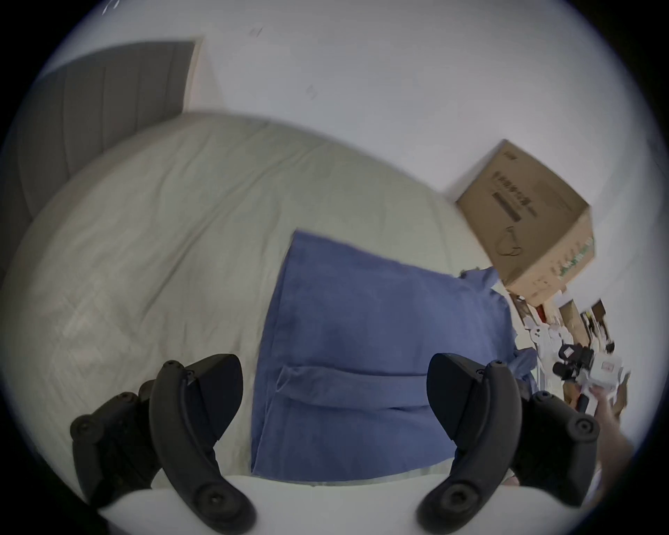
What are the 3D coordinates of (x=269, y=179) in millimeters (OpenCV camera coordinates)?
(-137, -186, 373)

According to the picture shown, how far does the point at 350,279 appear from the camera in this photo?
0.961ft

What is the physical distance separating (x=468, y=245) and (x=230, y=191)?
2.449 feet

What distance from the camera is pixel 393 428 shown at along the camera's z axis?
17.7cm

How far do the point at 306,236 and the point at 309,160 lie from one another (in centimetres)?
31.3

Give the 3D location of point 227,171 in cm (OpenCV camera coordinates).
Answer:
(-22.4, -20.3, 34.2)

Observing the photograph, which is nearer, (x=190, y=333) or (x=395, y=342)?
(x=190, y=333)

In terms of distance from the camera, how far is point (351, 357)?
0.221 m

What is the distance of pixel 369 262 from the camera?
1.087 feet

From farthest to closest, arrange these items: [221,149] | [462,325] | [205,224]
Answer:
1. [221,149]
2. [462,325]
3. [205,224]

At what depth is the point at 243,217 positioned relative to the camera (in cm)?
28.5

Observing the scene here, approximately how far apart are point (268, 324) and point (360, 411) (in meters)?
0.142

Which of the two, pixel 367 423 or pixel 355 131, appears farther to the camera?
pixel 355 131

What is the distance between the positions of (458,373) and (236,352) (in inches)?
7.64

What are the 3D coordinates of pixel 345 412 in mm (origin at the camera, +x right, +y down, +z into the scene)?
(11, 154, 176)

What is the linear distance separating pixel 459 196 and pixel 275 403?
122.5 centimetres

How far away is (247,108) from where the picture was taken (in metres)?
0.631

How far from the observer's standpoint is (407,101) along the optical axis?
1.985 ft

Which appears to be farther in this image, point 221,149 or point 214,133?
point 214,133

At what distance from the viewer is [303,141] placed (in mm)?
594

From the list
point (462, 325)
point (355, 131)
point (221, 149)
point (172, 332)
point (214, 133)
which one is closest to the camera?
point (172, 332)

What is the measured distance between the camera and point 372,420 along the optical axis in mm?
178

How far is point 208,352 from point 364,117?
933 mm
